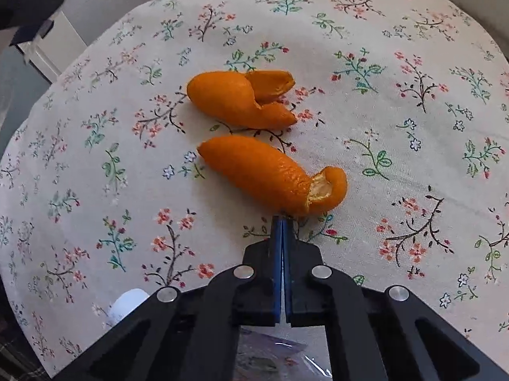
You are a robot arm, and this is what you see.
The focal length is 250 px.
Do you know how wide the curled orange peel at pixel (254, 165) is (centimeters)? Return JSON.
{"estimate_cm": 3.0}
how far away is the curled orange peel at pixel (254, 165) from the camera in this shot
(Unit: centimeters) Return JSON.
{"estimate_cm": 12.9}
